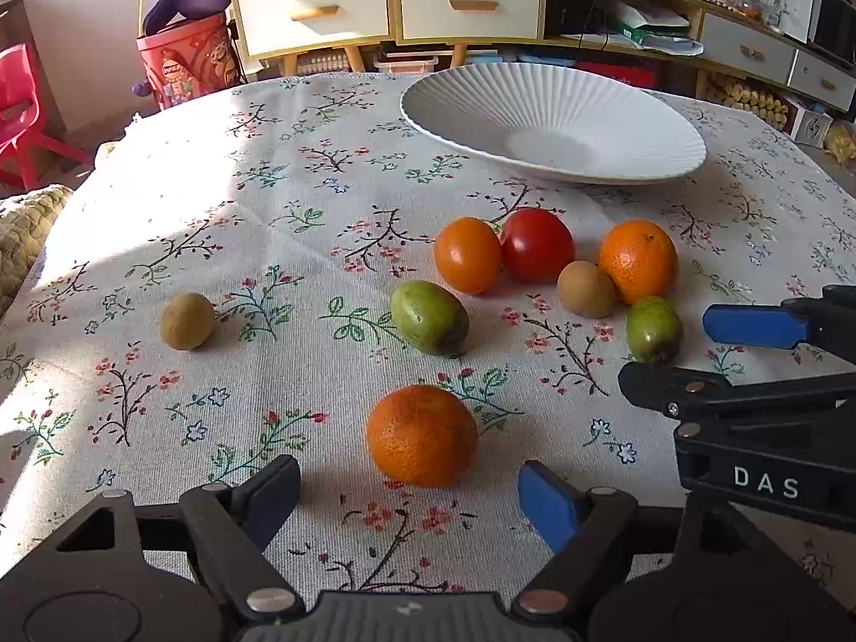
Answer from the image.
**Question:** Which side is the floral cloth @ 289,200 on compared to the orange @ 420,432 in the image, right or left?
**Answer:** left

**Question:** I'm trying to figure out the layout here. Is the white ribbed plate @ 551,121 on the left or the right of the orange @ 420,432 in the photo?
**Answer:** right

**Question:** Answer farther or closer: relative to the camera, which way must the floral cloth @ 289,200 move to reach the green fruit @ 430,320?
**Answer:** closer

